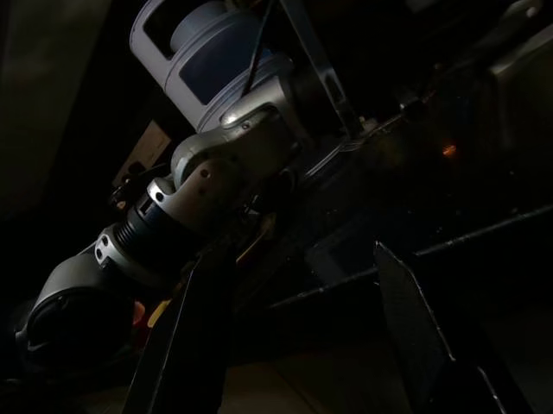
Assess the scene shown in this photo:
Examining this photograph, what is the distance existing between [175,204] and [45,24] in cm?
88.1

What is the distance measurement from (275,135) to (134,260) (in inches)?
5.23

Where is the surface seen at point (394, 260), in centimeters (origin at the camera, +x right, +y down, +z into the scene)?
(3.2, 1.7, 9.3)

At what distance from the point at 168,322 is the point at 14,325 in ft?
0.77

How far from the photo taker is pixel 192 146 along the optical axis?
0.748 ft

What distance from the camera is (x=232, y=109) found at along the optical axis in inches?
9.75

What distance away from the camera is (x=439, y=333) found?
0.229 feet

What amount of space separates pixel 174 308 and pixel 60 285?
19.9 centimetres

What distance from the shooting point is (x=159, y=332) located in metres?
0.07

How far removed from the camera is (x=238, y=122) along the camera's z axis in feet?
0.78

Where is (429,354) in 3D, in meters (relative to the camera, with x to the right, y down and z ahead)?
(0.032, 0.033, 0.072)

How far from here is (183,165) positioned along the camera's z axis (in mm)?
227

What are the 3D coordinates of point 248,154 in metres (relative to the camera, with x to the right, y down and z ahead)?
(-0.018, -0.028, 0.234)

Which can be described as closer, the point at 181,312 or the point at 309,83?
the point at 181,312

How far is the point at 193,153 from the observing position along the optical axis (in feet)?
0.74

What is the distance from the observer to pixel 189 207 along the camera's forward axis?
234 mm

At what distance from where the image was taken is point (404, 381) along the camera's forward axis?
8.2 centimetres

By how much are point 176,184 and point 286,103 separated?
0.295 feet

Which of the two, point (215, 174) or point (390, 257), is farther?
point (215, 174)

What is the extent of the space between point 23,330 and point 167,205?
0.405ft

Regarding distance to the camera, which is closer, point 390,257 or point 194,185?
point 390,257
